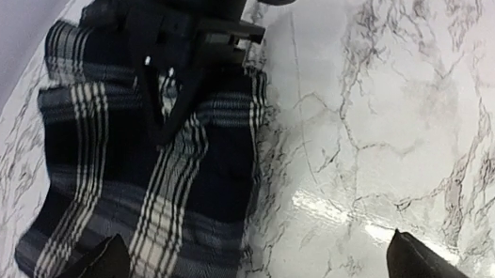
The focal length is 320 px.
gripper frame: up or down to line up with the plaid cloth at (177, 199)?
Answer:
Down.
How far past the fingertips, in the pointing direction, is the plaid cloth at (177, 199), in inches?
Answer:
3.6 inches.
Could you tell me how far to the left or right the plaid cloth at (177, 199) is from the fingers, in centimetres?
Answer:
Left: 5.4 centimetres.
